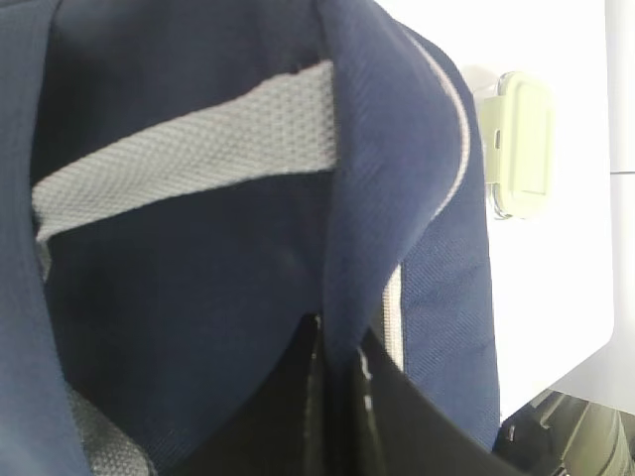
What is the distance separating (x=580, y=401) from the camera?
74.1cm

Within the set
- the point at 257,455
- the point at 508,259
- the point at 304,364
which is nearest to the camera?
the point at 257,455

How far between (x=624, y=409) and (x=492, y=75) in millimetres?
537

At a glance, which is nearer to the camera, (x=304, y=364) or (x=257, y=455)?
(x=257, y=455)

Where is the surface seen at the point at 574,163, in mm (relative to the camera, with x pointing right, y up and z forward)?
(326, 74, 624)

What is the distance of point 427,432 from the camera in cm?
7.0

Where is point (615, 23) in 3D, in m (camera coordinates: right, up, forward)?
(0.403, 0.268, 0.664)

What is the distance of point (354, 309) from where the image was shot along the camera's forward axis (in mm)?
96

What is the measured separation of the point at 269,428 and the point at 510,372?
55.2cm

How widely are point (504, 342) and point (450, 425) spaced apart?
518 millimetres

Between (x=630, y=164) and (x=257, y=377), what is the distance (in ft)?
2.367

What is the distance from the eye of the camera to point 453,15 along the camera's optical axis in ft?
1.489

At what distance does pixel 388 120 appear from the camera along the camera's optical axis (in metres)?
0.097

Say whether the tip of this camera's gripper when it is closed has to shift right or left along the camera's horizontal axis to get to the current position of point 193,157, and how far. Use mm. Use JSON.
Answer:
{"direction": "left", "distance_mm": 28}

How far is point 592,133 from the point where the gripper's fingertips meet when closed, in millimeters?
659

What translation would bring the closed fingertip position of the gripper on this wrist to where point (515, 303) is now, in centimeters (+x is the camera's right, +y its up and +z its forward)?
(22.0, -5.8, 43.4)

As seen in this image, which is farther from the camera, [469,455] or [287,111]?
[287,111]

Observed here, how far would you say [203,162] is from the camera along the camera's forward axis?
0.332ft

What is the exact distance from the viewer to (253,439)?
0.068 m

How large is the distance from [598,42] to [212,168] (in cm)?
70.7

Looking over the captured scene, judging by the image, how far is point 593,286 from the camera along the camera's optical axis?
2.228ft

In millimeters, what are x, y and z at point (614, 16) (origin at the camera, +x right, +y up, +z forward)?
(401, 277, 664)

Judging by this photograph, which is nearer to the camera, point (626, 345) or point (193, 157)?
point (193, 157)

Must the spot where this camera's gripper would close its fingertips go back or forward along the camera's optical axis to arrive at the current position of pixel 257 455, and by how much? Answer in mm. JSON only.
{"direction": "back", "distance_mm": 56}

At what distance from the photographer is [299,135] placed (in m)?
0.096

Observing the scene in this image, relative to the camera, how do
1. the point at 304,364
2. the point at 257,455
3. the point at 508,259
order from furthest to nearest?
the point at 508,259, the point at 304,364, the point at 257,455
